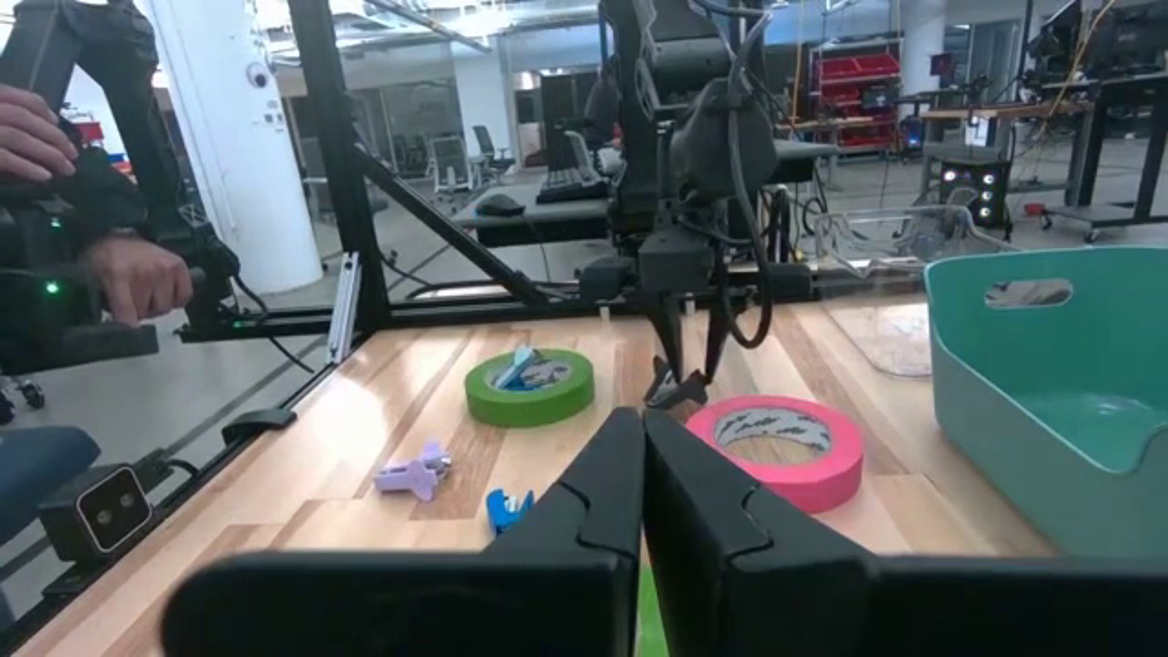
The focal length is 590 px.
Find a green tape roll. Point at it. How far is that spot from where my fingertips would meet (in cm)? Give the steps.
Where the fingertips would meet: at (643, 431), depth ≈ 10.9 cm
Green tape roll: at (550, 404), depth ≈ 50.5 cm
Ahead = object depth - fingertip depth = 50.5 - 10.9 = 39.6 cm
Right of the fingertips ≈ -4.1 cm
Down from the fingertips ≈ 4.4 cm
Distance = √(ahead² + right² + down²) = √(39.6² + (-4.1)² + 4.4²) = 40.1 cm
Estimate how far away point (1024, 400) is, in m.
0.451
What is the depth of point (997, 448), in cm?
35.0
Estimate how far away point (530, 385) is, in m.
0.534
